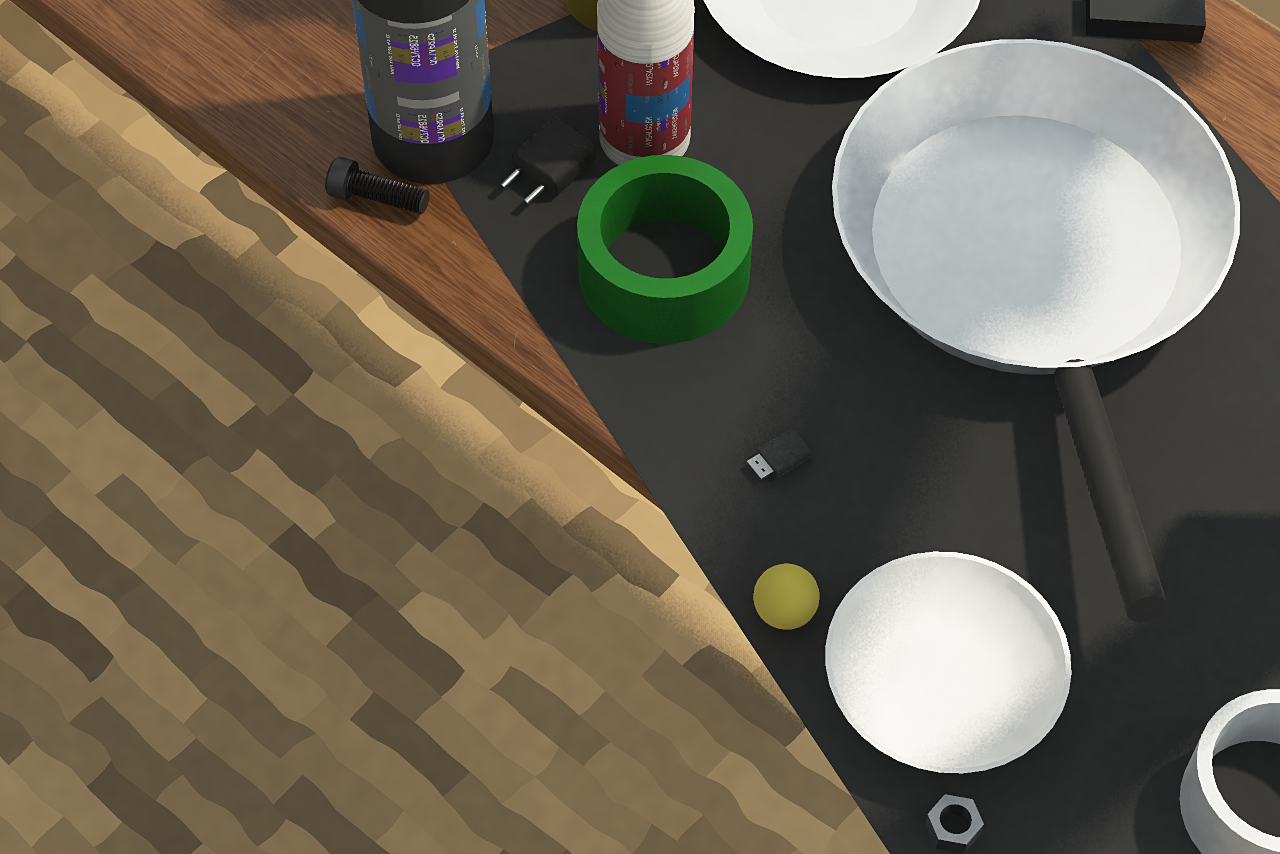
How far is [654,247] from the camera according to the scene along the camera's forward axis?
5.005 ft

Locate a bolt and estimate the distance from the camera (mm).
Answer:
(372, 187), 1528 mm

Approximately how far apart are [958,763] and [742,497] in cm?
20.4

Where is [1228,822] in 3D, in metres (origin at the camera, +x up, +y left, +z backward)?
(-0.201, -0.299, -1.282)

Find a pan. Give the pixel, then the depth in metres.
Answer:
[1042,231], 1.528 metres

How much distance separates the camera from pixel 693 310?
57.65 inches

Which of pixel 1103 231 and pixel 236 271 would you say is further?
pixel 236 271

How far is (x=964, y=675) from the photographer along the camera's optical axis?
4.506 ft

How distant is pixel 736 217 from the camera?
147.8 cm

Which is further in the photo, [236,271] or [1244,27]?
[236,271]

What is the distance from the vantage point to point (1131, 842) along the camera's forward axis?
4.356 ft

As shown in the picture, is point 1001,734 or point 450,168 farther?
point 450,168

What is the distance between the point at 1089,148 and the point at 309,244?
43.55 inches

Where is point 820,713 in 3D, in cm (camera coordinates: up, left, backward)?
(-15.5, -9.8, -136.6)

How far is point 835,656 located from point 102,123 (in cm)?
143.8

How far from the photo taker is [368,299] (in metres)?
2.454

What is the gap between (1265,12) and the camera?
264.6 centimetres

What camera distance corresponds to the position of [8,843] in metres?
2.161

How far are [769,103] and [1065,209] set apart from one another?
197 mm
